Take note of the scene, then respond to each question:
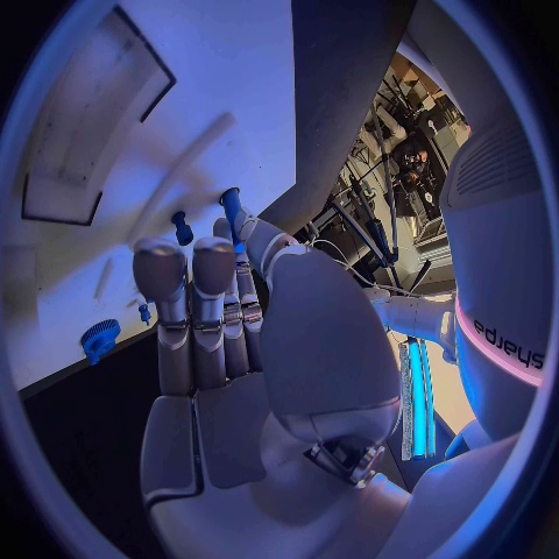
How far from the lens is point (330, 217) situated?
1.351m

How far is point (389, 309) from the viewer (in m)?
0.395

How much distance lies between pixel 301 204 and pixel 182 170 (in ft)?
1.023

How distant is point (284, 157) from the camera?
0.156 metres

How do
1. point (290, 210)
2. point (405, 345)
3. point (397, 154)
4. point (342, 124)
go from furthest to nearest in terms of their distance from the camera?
point (397, 154) > point (405, 345) > point (290, 210) > point (342, 124)

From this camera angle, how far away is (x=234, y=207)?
0.126 m

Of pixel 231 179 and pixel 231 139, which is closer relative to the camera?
pixel 231 139

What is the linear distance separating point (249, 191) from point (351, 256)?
148.6 centimetres

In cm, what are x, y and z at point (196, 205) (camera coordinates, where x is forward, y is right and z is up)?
(11.9, -6.8, 5.0)

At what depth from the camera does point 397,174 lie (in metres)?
2.014

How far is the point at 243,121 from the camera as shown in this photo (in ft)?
0.284

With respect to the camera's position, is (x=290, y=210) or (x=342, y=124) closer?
(x=342, y=124)

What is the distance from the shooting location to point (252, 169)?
0.450 feet

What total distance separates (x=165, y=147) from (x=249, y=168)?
83 millimetres

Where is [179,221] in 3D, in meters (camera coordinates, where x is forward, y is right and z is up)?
(0.107, -0.075, 0.036)

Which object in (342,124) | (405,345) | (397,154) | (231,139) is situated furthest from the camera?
(397,154)

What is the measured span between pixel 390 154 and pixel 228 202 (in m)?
3.052

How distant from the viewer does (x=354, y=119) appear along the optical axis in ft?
0.530

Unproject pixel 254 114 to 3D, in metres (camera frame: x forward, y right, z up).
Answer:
(0.086, -0.015, 0.092)

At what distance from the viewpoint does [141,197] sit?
0.245 ft

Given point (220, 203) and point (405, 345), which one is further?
point (405, 345)

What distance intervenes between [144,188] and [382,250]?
0.782m

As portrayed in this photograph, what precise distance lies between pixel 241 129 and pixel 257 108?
0.055 feet
